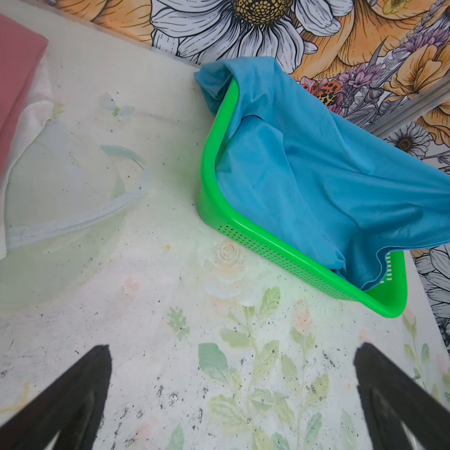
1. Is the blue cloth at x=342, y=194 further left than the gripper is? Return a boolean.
False
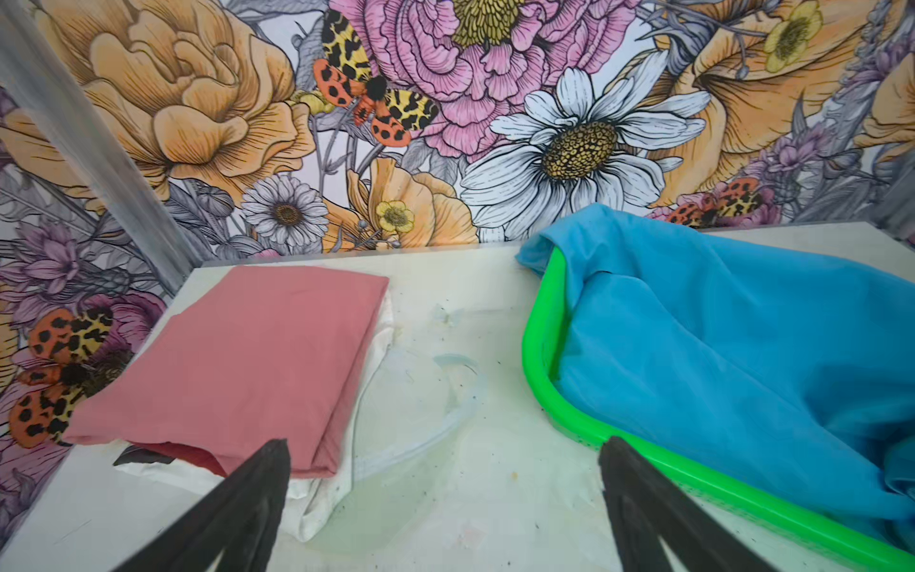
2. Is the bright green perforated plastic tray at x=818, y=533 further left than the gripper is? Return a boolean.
False
